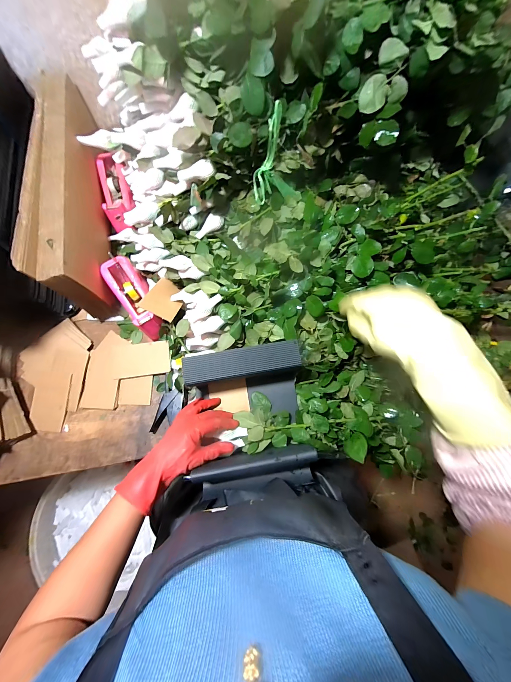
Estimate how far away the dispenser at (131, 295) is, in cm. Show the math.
Endpoints: (108, 260), (159, 337)
Physical size ≈ 22.3 cm
Size in pixels = √((159 − 108)² + (337 − 260)²) = 92 px
Focal length ≈ 240 px
Depth = focal length × physical size ÷ size in pixels = 240 × 22.3 ÷ 92 = 58.2 cm
